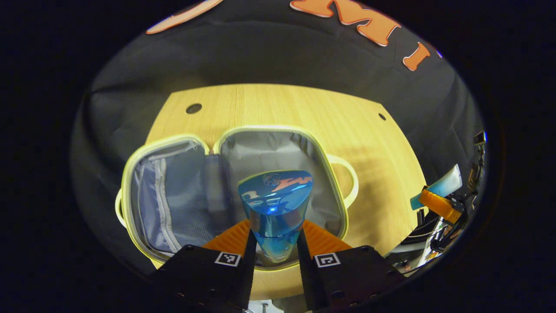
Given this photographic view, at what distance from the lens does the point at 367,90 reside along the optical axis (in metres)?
0.487

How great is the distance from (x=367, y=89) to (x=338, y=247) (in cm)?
71.9

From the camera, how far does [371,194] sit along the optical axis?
30.0 centimetres

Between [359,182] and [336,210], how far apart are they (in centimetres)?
15.0

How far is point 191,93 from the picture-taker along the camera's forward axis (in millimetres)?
390

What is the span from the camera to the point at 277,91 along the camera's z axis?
18.22 inches

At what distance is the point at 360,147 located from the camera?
39.4cm

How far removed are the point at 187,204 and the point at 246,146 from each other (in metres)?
0.185

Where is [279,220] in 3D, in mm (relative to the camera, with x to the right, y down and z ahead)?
(2, 44, 80)

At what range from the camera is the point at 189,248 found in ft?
0.209

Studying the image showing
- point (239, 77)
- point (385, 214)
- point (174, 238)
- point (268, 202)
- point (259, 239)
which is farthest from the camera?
point (239, 77)

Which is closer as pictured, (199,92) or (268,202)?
(268,202)

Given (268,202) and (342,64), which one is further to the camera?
(342,64)

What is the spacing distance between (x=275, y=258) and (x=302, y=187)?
134mm

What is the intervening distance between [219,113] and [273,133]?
0.200 metres

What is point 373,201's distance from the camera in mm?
289

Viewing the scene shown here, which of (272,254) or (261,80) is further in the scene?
(261,80)

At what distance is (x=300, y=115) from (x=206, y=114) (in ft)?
0.960

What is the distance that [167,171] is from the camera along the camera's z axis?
21.8 centimetres

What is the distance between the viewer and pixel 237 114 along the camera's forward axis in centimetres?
37.6

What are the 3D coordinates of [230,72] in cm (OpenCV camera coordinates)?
(-15.3, -32.6, 35.7)

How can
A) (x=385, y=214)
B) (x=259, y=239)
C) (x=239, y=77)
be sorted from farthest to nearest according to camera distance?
(x=239, y=77) → (x=385, y=214) → (x=259, y=239)

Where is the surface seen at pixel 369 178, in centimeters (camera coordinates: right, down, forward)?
(26.1, 6.4, 32.8)
